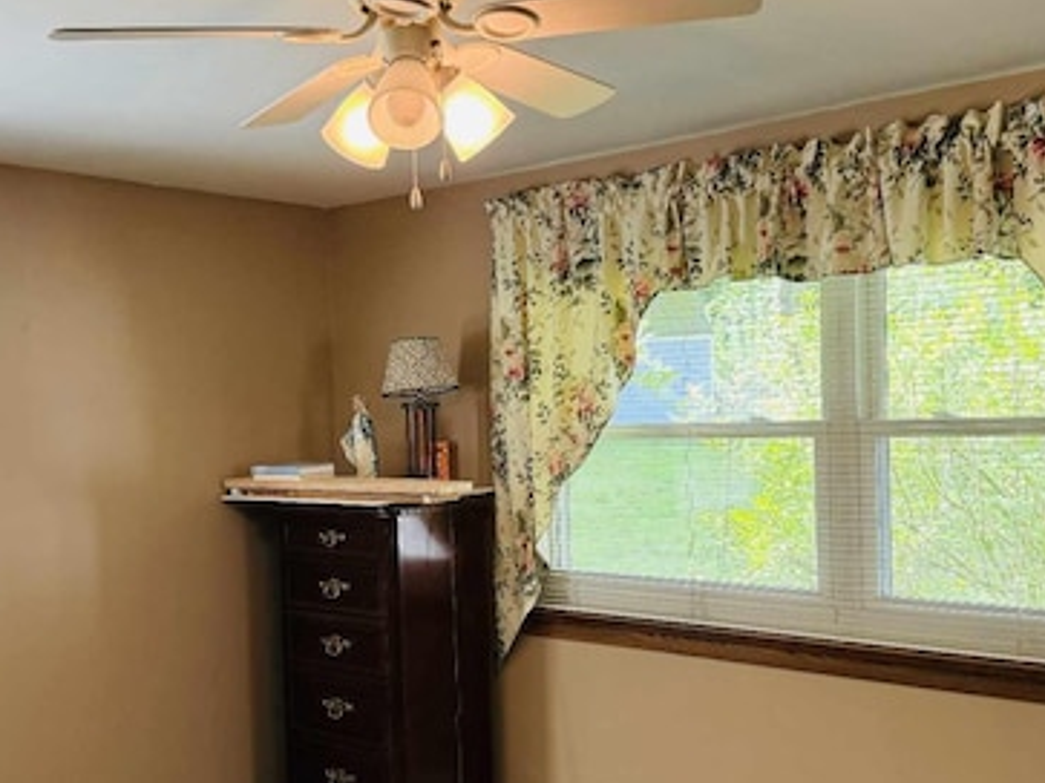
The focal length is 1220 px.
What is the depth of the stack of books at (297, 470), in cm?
385.3
